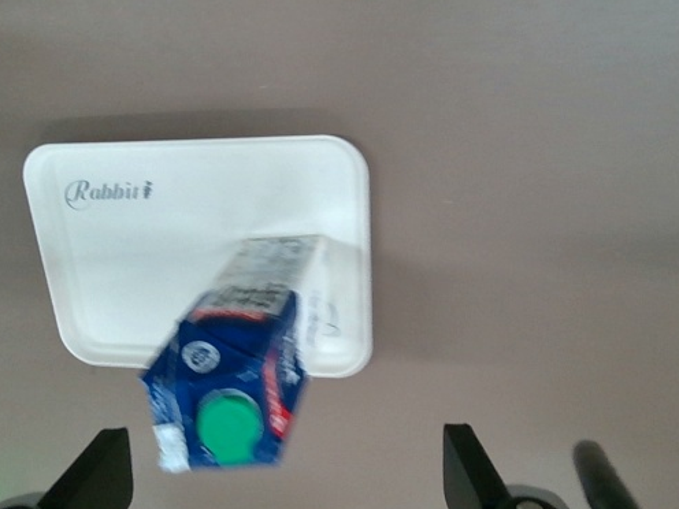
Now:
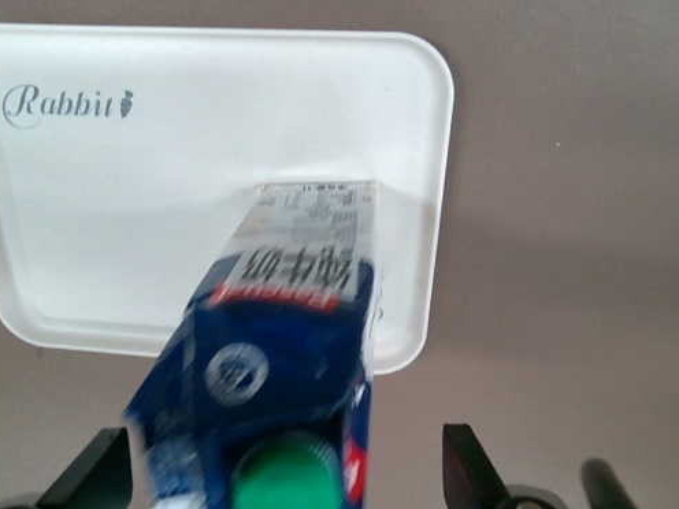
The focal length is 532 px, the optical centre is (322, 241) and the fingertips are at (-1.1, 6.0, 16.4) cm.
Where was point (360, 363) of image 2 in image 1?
[292, 358]
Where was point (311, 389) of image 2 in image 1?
[241, 365]
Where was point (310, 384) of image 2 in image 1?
[242, 362]
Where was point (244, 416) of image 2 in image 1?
[203, 379]
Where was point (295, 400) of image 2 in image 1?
[232, 371]
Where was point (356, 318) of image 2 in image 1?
[274, 326]
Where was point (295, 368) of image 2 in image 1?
[235, 353]
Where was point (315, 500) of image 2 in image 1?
[243, 426]
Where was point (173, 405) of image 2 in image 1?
[163, 374]
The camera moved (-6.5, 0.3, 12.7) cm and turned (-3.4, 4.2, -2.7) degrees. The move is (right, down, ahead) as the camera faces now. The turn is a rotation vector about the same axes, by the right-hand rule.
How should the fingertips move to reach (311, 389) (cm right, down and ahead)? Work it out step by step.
Same point in image 1: (241, 365)
Lens distortion: small
Corrected for the turn = (241, 365) rotated by (3.4, -4.2, 2.7) degrees = (197, 329)
Disparity in x = 197 - 311 = -114 px
Pixels from centre = 197 - 322 = -125 px
Depth = (focal length * move right - pixels from centre * move ahead) / disparity = (532 * (-6.5) - (-125) * 12.7) / (-114) = (-3458 - (-1587.5)) / (-114) = -1870.5 / (-114) = 16.4 cm
Right of the camera = (x - centre x) * depth / focal length = (311 - 322) * 16.4 / 532 = -0.3 cm
Down from the camera = (y - centre y) * depth / focal length = (389 - 241) * 16.4 / 532 = 4.6 cm
Offset = (right, down, depth) - fingertips = (-0.3, 4.6, 16.4) - (-1.1, 6.0, 16.4) = (0.8, -1.4, 0.0) cm
If I closed now, would that point be between the fingertips? maybe
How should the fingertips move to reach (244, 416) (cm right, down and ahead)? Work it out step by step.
Same point in image 1: (203, 379)
Lens distortion: small
Corrected for the turn = (203, 379) rotated by (3.4, -4.2, 2.7) degrees = (157, 341)
Disparity in x = 157 - 244 = -87 px
Pixels from centre = 157 - 322 = -165 px
Depth = (focal length * move right - pixels from centre * move ahead) / disparity = (532 * (-6.5) - (-165) * 12.7) / (-87) = (-3458 - (-2095.5)) / (-87) = -1362.5 / (-87) = 15.7 cm
Right of the camera = (x - centre x) * depth / focal length = (244 - 322) * 15.7 / 532 = -2.3 cm
Down from the camera = (y - centre y) * depth / focal length = (416 - 241) * 15.7 / 532 = 5.2 cm
Offset = (right, down, depth) - fingertips = (-2.3, 5.2, 15.7) - (-1.1, 6.0, 16.4) = (-1.2, -0.8, -0.7) cm
If I closed now, would that point be between the fingertips? yes
